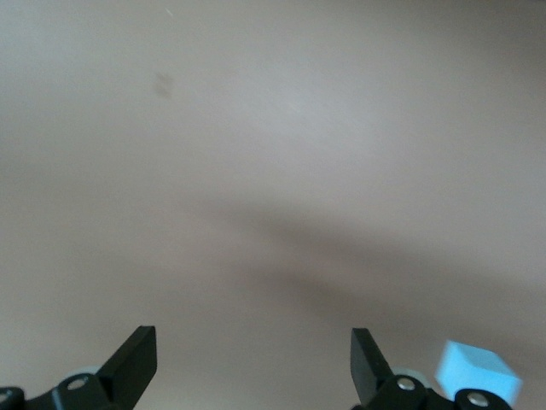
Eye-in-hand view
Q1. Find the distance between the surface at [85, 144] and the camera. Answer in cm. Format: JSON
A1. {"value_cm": 46.4}

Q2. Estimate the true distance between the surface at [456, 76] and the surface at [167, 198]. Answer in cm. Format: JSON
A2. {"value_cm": 40.3}

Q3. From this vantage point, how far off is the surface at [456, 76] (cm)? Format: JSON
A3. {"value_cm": 39.6}

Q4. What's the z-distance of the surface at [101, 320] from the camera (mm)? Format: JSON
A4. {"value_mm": 506}

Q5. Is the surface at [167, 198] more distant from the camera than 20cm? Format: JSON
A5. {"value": true}

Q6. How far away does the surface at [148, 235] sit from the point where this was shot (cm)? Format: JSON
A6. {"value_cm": 47.5}

